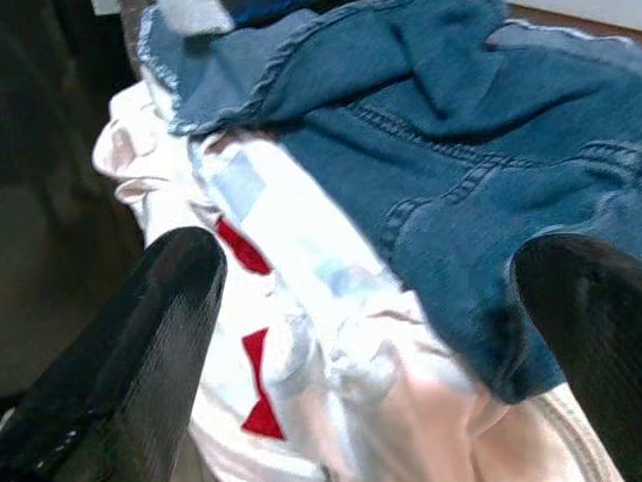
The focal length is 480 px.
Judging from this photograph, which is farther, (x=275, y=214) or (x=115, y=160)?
(x=115, y=160)

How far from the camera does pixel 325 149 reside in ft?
0.732

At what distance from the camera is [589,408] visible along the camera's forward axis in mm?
82

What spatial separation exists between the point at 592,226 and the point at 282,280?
12.5 cm

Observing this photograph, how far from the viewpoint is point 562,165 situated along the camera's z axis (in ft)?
0.527

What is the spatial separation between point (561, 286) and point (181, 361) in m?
0.069

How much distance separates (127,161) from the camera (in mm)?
365

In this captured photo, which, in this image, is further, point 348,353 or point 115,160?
point 115,160

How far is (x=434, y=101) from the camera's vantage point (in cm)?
20.6

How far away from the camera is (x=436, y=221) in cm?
16.8

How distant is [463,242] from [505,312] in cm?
3.2

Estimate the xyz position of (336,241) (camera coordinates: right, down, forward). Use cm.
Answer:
(0.6, 0.0, 19.3)

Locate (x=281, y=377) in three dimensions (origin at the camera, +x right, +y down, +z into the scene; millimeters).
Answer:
(-16, 54, 191)

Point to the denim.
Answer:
(455, 151)

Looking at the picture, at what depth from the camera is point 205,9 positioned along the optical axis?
0.260 meters

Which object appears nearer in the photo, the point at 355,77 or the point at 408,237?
the point at 408,237

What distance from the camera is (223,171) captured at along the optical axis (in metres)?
0.239

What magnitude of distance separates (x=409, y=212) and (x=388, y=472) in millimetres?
91
